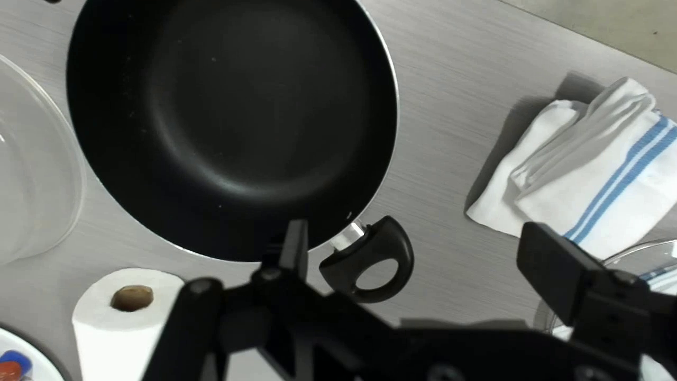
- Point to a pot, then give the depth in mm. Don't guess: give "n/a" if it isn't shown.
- x=264, y=106, 381 millimetres
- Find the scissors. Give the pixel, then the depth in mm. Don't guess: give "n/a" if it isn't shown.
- n/a
